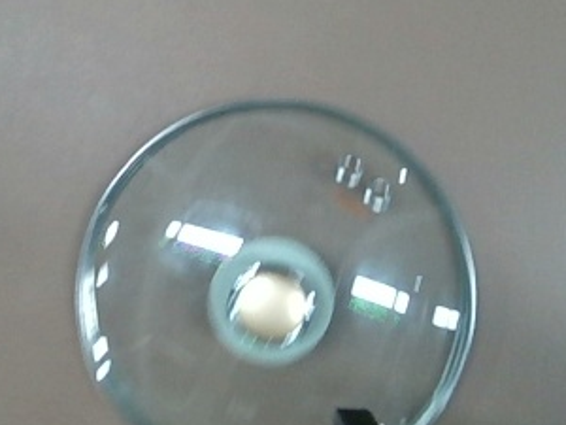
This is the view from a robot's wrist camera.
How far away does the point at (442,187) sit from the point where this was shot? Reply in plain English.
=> 18.1 inches.
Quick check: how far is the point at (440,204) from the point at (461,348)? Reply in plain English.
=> I get 3.4 inches.
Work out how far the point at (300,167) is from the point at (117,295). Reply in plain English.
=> About 5.5 inches apart.
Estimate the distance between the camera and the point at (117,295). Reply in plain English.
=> Its depth is about 17.8 inches.
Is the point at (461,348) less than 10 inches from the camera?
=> no
